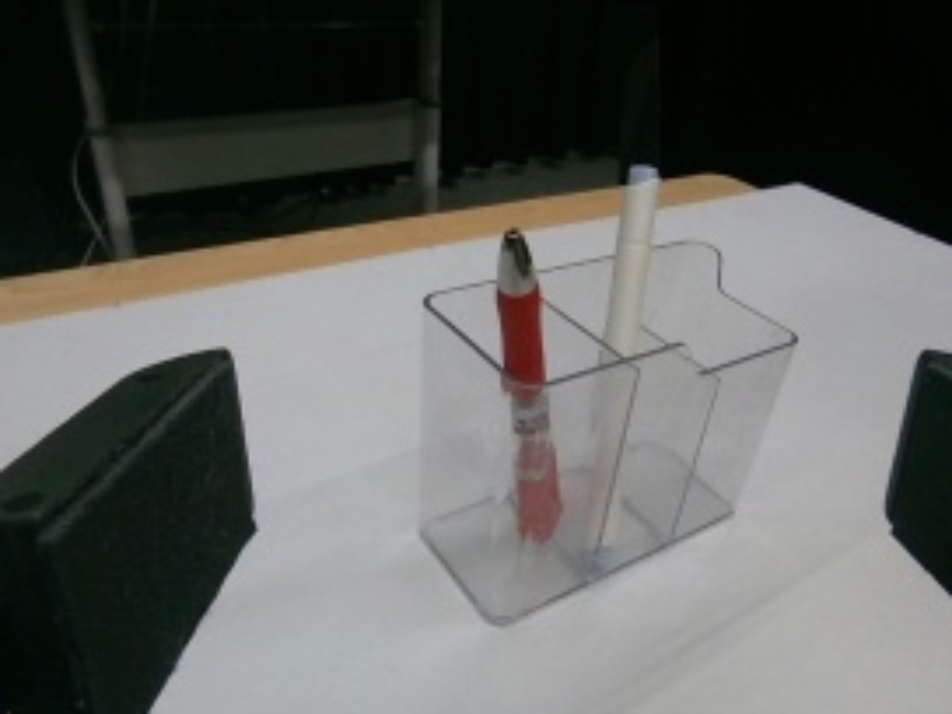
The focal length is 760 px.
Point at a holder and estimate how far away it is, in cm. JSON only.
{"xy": [659, 411], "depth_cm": 25.1}
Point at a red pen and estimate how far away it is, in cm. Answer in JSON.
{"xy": [537, 481], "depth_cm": 23.6}
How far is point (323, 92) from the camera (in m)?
2.117
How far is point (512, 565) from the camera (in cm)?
25.6
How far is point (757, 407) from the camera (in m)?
0.288
